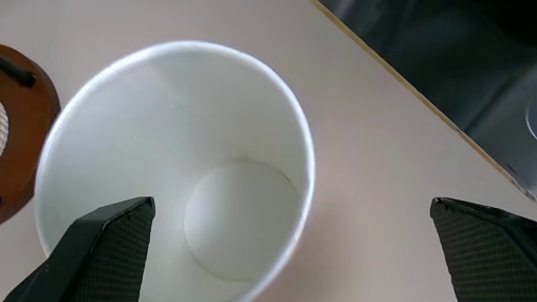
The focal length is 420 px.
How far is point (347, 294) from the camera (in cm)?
17.4
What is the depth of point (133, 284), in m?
0.091
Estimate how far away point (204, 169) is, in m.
0.188
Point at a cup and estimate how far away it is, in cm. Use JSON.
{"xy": [190, 125], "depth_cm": 15.3}
